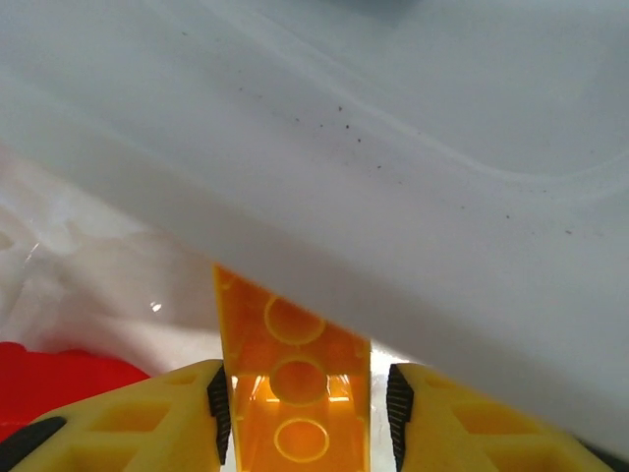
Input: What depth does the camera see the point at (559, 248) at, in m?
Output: 0.096 meters
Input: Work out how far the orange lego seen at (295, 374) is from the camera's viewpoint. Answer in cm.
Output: 7.5 centimeters
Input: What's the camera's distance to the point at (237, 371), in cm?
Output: 7.8 centimeters
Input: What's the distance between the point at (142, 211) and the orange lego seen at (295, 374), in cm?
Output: 5.7 centimeters
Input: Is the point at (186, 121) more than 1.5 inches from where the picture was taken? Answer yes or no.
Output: Yes
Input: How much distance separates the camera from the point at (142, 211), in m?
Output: 0.098 meters
